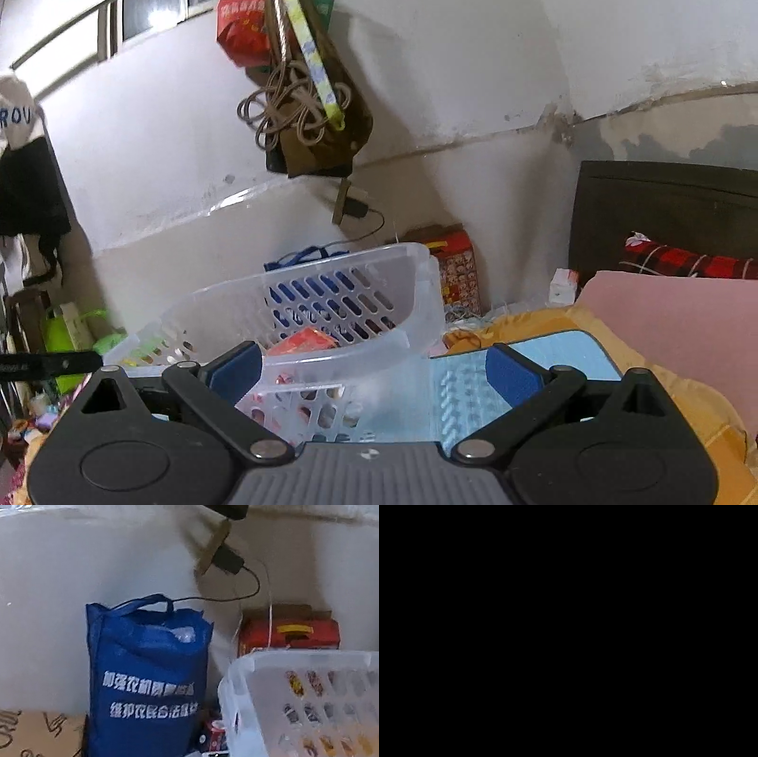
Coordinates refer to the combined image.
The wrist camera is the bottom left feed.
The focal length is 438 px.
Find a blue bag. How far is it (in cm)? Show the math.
Position in the image: (147, 687)
Edges: (89, 683), (206, 683)
Span in the image = 206 − 89 = 117 px
Actual span ≈ 24.3 cm
Depth = focal length × actual span / span in the image = 438 × 24.3 / 117 = 91.0 cm
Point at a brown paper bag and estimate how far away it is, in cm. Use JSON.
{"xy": [18, 752], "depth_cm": 82.1}
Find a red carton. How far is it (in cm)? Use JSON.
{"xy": [290, 635], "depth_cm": 105.6}
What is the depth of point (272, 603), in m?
1.053
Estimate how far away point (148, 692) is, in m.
0.836
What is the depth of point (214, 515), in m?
0.899
